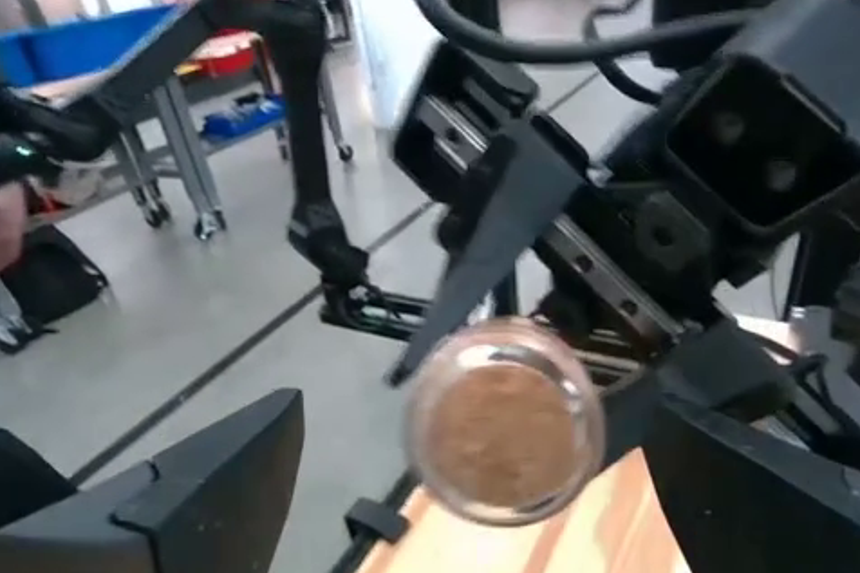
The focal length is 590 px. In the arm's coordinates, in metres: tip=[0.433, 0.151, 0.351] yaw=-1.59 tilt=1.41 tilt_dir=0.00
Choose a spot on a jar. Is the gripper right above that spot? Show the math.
Jar: pixel (501, 429)
Going straight down, the gripper lands at: (476, 412)
Offset right in the image ≈ 0.004 m
Offset up in the image ≈ -0.002 m
Image right, in the arm's axes = (cos(yaw), sin(yaw)) = (cos(-1.59), sin(-1.59)) = (-0.019, -1.000)
Image up, in the arm's axes = (-sin(yaw), cos(yaw)) = (1.000, -0.019)
Move = offset right * image right + offset up * image up = 0.004 * (-0.019, -1.000) + (-0.002) * (1.000, -0.019) = (-0.002, -0.004) m
Goal = tip + move = (0.433, 0.151) + (-0.002, -0.004) = (0.431, 0.147) m
Distance to move = sqrt((-0.002)^2 + (-0.004)^2) = 0.004 m
Lined up (within 0.02 m)? 0.004 < 0.02, so yes
